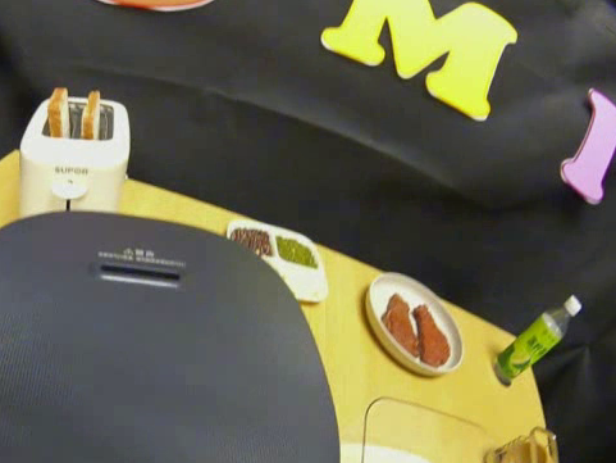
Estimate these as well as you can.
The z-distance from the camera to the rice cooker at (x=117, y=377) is 15cm.
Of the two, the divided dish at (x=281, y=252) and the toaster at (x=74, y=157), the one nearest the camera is the toaster.
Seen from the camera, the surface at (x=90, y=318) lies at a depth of 16cm.
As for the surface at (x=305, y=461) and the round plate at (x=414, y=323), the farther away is the round plate at (x=414, y=323).
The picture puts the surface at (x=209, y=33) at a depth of 58cm.
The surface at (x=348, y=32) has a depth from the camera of 62cm.
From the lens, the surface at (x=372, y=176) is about 76cm away.
